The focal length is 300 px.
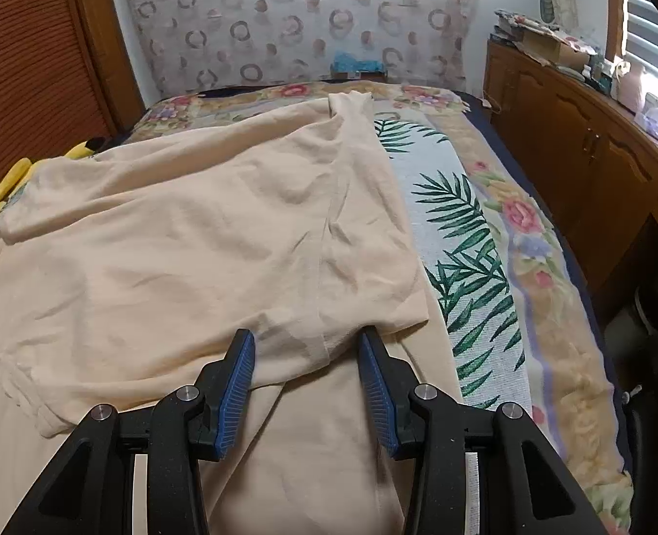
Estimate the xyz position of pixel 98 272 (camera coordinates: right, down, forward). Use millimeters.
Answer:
(-155, 5, 159)

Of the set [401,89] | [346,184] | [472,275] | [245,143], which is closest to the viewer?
[472,275]

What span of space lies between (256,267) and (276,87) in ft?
4.29

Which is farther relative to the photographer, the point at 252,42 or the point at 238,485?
the point at 252,42

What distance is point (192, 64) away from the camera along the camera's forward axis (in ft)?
5.13

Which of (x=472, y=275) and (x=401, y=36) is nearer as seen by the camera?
(x=472, y=275)

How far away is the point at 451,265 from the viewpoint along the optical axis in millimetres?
152

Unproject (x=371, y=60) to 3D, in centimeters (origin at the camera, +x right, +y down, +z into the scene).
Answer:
(30.1, -131.6, 156.5)

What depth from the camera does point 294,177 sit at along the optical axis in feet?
0.60

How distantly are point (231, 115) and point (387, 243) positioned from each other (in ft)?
3.73

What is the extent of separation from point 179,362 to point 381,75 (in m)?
1.83

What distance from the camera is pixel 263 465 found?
0.295 feet

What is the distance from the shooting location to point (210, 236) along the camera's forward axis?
164 mm

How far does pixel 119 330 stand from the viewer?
128mm

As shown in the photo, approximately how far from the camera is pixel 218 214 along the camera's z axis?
174mm

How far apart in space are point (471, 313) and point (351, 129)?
0.487 feet

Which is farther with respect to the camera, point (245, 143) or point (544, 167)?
point (544, 167)

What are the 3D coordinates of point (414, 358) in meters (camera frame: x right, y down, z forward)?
(0.035, 0.037, 0.113)

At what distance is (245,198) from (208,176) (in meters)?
0.05

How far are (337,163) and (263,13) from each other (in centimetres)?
193.4

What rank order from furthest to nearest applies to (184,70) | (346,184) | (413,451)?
(184,70)
(346,184)
(413,451)

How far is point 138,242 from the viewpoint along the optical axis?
0.564ft

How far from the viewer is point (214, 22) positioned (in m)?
1.34
